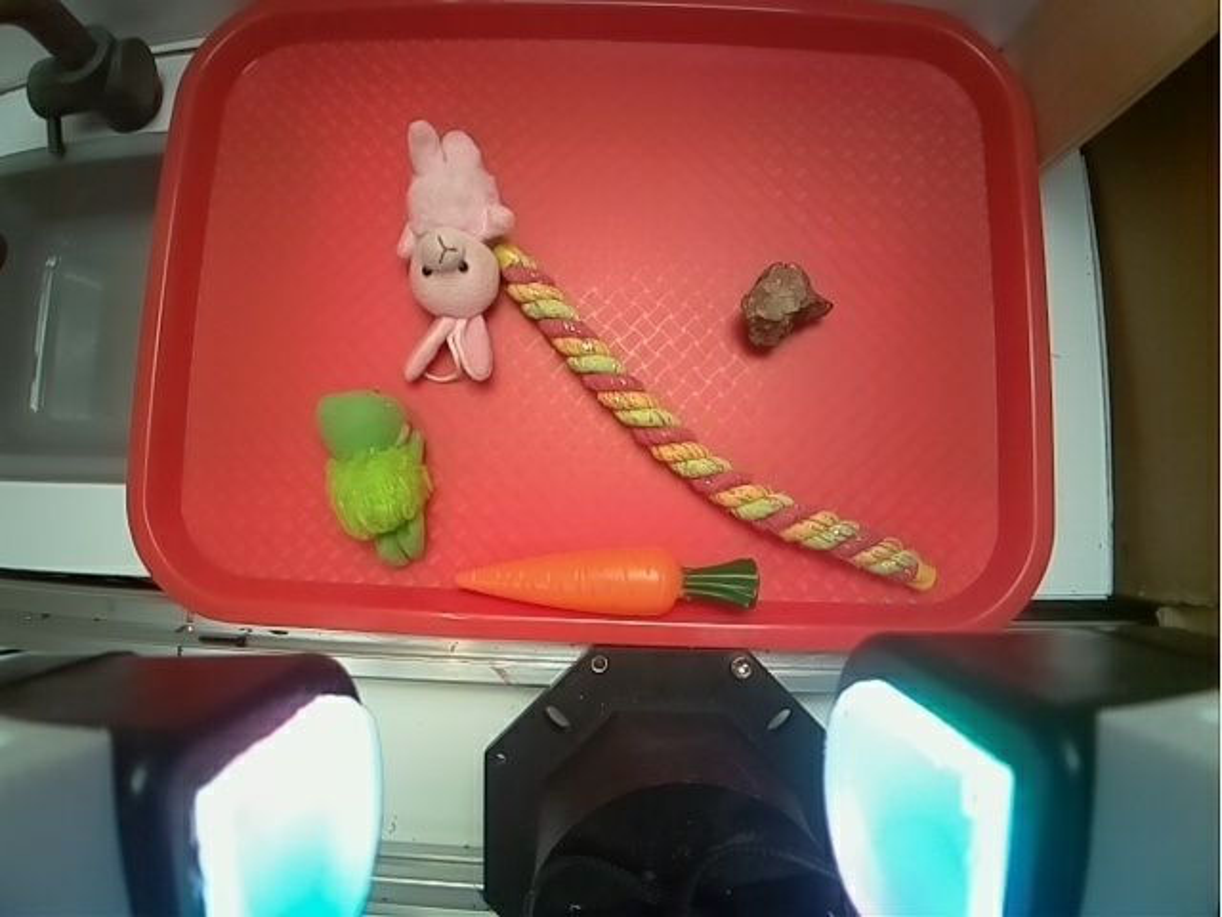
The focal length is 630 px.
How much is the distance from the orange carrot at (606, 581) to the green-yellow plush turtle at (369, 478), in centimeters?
10.9 cm.

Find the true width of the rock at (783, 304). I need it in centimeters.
3.2 cm.

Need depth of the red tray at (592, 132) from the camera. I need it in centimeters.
30.0 cm.

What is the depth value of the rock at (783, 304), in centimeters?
26.8 cm.

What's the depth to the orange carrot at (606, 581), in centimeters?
26.3 cm.

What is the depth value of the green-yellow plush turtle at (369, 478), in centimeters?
26.6 cm.

